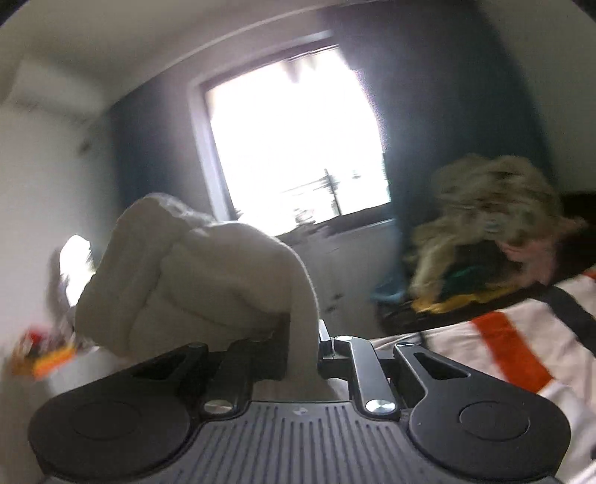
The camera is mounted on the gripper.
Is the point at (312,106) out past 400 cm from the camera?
no

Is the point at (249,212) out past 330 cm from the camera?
no

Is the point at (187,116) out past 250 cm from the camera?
no

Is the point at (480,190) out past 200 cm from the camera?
no

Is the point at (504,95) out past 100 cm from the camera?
yes

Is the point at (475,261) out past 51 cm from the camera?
yes

